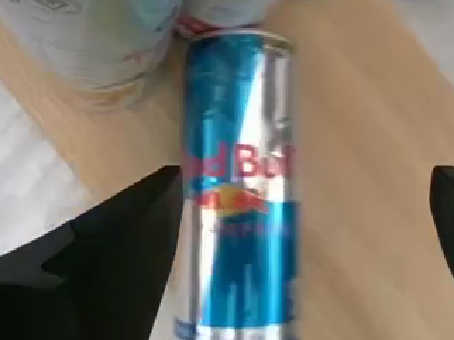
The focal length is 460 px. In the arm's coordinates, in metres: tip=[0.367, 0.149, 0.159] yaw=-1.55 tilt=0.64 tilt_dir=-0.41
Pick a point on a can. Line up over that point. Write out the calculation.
Can: pixel (237, 261)
Going straight down, the gripper lands at: (236, 193)
Error right in the picture: about 0.001 m
Error up in the picture: about -0.025 m
Picture right, in the arm's axes = (cos(yaw), sin(yaw)) = (cos(-1.55), sin(-1.55)) = (0.021, -1.000)
Picture up, in the arm's axes = (-sin(yaw), cos(yaw)) = (1.000, 0.021)
Move = error right * picture right + error up * picture up = 0.001 * (0.021, -1.000) + (-0.025) * (1.000, 0.021) = (-0.025, -0.002) m
Target = tip + move = (0.367, 0.149) + (-0.025, -0.002) = (0.342, 0.147) m
Length of the move = sqrt((-0.025)^2 + (-0.002)^2) = 0.025 m
Lined up before moving (within 0.02 m)? 0.025 >= 0.02, so no
